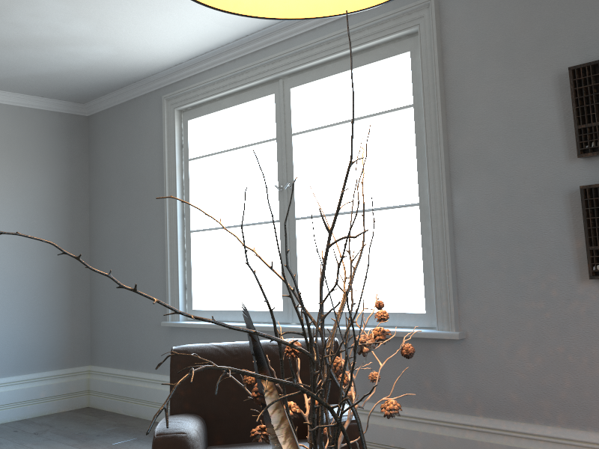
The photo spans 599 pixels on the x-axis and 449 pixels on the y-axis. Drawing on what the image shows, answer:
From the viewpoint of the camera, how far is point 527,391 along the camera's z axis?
10.3ft

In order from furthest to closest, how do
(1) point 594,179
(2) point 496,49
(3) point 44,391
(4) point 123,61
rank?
1. (3) point 44,391
2. (4) point 123,61
3. (2) point 496,49
4. (1) point 594,179

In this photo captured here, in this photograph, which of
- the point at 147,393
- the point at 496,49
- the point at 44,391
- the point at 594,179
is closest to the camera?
the point at 594,179

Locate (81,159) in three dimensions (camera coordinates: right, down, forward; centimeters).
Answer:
(-201, -60, 618)

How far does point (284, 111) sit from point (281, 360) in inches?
137

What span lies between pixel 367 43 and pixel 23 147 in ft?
11.2

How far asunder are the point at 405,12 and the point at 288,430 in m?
3.04

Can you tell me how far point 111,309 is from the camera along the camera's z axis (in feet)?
19.2

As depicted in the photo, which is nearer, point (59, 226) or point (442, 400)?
point (442, 400)

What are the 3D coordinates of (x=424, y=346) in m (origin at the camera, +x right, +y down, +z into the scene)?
(0.67, 0.65, 3.56)

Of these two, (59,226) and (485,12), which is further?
(59,226)

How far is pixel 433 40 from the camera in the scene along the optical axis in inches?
138

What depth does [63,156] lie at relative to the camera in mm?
6057

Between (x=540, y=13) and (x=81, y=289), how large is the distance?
460 cm

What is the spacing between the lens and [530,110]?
3.15m

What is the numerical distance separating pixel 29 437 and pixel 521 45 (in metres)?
4.27

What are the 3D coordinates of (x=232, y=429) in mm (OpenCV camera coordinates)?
(-299, 918, 3007)

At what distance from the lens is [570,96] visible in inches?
119

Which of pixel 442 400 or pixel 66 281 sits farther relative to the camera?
pixel 66 281

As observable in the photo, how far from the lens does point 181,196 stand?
522 centimetres

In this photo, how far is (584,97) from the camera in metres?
2.90

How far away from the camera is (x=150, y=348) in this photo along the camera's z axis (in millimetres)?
5414

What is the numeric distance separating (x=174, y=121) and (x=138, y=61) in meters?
0.53
